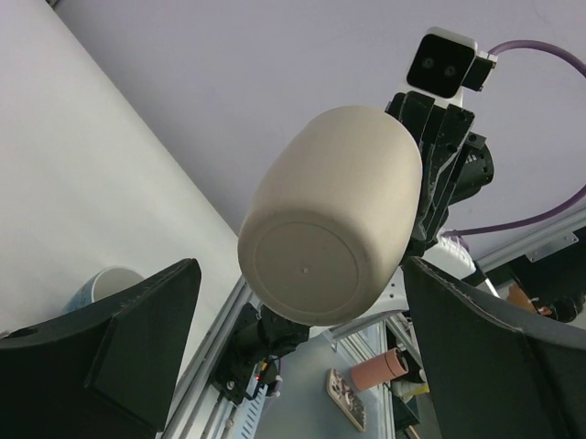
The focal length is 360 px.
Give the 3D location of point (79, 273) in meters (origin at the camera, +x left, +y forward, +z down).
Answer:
(0.286, 0.464, 0.069)

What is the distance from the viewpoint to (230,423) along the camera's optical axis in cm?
53.3

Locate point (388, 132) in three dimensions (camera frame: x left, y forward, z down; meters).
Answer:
(-0.041, 0.160, -0.039)

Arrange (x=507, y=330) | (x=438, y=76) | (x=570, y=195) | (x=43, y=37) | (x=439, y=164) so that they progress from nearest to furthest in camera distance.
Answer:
(x=507, y=330), (x=439, y=164), (x=438, y=76), (x=43, y=37), (x=570, y=195)

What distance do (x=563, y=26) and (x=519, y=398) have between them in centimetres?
81.1

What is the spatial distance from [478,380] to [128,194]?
631 millimetres

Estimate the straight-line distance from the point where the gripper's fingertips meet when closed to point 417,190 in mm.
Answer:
63

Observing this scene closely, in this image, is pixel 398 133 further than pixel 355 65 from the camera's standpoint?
No

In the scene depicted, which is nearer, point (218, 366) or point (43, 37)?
point (218, 366)

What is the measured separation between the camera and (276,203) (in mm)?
115

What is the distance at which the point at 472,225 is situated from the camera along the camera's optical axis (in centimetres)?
80.0

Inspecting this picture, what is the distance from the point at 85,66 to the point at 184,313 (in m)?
0.758

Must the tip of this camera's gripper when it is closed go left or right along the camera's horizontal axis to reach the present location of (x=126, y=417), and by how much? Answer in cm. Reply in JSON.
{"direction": "left", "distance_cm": 4.4}

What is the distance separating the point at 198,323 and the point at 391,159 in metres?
0.531

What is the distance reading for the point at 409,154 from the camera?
162 millimetres

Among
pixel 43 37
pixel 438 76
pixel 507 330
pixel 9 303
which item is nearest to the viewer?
pixel 507 330

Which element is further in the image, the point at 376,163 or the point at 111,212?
the point at 111,212

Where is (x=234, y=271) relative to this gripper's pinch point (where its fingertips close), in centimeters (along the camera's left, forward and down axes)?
(13.4, 60.9, 8.9)

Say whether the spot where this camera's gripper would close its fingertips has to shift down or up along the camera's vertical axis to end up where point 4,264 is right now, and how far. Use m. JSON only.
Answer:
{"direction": "down", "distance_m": 0.031}

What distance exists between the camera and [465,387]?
0.303 ft

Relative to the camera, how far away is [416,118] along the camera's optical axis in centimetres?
25.9

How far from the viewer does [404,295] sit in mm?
586

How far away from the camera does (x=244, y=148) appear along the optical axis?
811 millimetres

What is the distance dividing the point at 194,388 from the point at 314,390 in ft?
1.073

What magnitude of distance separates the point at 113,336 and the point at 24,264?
43.1 cm

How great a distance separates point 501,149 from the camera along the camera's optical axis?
0.730 metres

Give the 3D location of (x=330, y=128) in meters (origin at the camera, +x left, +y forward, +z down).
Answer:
(-0.014, 0.154, -0.039)
